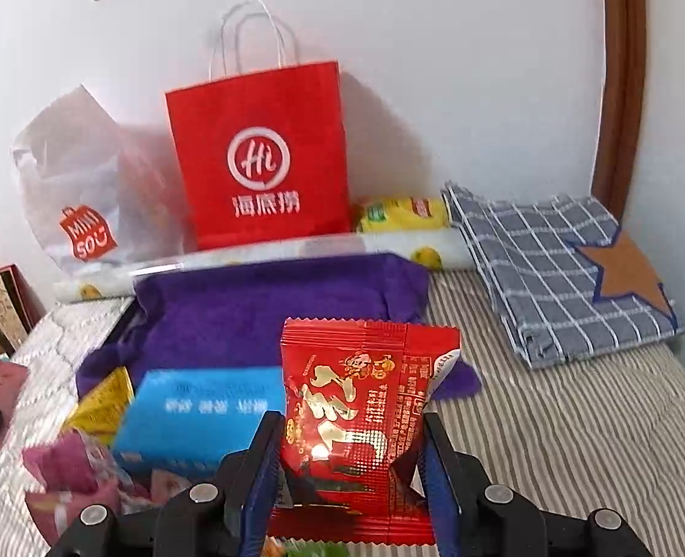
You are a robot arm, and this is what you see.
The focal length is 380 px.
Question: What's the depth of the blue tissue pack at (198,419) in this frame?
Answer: Approx. 229 mm

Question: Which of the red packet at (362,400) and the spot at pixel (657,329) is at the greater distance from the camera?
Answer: The spot at pixel (657,329)

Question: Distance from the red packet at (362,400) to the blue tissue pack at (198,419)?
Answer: Approx. 178 mm

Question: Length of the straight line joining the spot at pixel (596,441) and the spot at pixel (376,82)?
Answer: Approx. 526 mm

